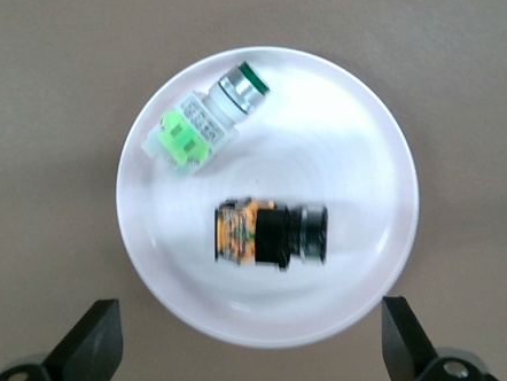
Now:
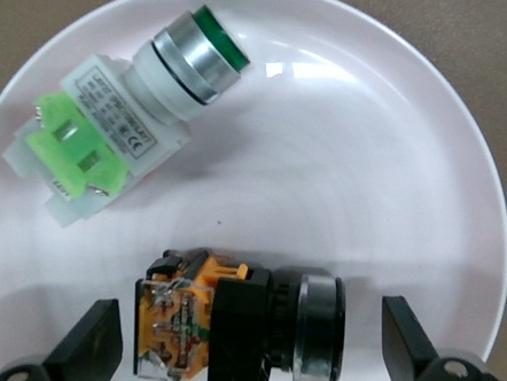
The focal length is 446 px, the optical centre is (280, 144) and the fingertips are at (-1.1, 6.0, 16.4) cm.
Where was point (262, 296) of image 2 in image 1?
[283, 216]
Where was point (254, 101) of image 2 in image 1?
[274, 112]
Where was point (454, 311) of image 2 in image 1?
[391, 225]
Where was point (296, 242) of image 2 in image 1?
[301, 190]
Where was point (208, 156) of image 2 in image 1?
[250, 143]
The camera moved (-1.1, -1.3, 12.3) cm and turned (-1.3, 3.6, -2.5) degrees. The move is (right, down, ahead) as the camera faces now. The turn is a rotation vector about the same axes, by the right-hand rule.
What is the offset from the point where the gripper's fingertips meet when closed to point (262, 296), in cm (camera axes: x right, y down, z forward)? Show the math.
In image 1: (283, 216)
Lens distortion: small
Without the rotation = (283, 216) rotated by (1.3, -3.6, 2.5) degrees = (252, 205)
Disparity in y = 205 - 296 = -91 px
Pixels from centre = 205 - 144 = 61 px
Depth = (focal length * move down - pixels from centre * move ahead) / disparity = (446 * (-1.3) - 61 * 12.3) / (-91) = (-579.8 - 750.3) / (-91) = -1330.1 / (-91) = 14.6 cm
Right of the camera = (x - centre x) * depth / focal length = (262 - 280) * 14.6 / 446 = -0.6 cm
Down from the camera = (y - centre y) * depth / focal length = (296 - 144) * 14.6 / 446 = 5.0 cm
Offset = (right, down, depth) - fingertips = (-0.6, 5.0, 14.6) - (-1.1, 6.0, 16.4) = (0.5, -1.0, -1.8) cm
Would the fingertips close on that exact spot? maybe
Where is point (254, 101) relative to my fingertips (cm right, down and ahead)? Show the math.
In image 1: (274, 112)
Lens distortion: small
Without the rotation = (274, 112) rotated by (1.3, -3.6, 2.5) degrees = (248, 101)
Disparity in x = 248 - 254 = -6 px, too small to triangulate
Estimated depth ~ 15.6 cm
Right of the camera = (x - centre x) * depth / focal length = (254 - 280) * 15.6 / 446 = -0.9 cm
Down from the camera = (y - centre y) * depth / focal length = (101 - 144) * 15.6 / 446 = -1.5 cm
Offset = (right, down, depth) - fingertips = (-0.9, -1.5, 15.6) - (-1.1, 6.0, 16.4) = (0.2, -7.5, -0.8) cm
Would the fingertips close on that exact spot? no
